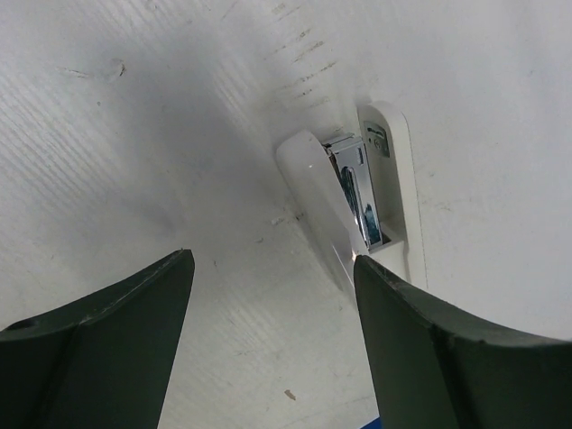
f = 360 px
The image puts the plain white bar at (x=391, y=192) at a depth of 15.3 cm.
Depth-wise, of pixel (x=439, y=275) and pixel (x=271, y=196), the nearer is pixel (x=271, y=196).
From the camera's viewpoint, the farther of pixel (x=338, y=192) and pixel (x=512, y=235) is pixel (x=512, y=235).
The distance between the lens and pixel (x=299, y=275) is 18.8 cm.
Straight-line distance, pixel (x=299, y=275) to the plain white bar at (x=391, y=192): 6.6 cm.
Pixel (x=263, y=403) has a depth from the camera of 22.0 cm.
